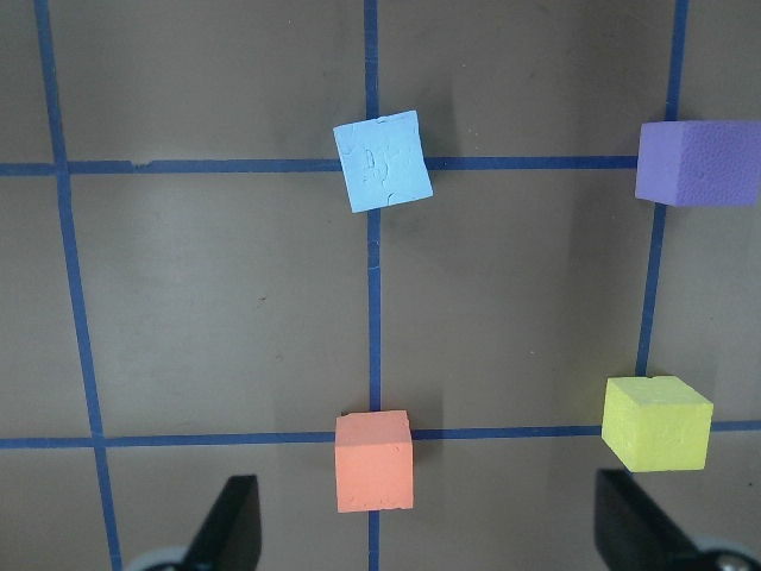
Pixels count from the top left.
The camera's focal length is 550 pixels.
Is the orange foam cube at pixel (375, 460)'s width bigger than 9.5 cm?
No.

Kindly provide the distance between the orange foam cube at pixel (375, 460) and the purple foam cube at pixel (696, 161).
Around 32.6 cm.

